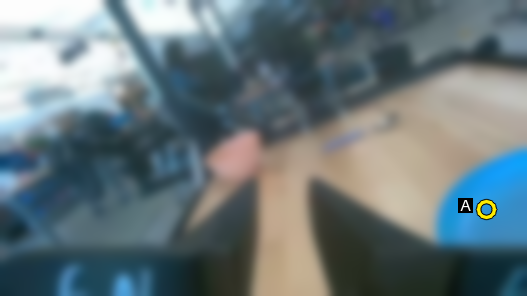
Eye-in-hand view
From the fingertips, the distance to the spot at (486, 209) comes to 27.2 cm.
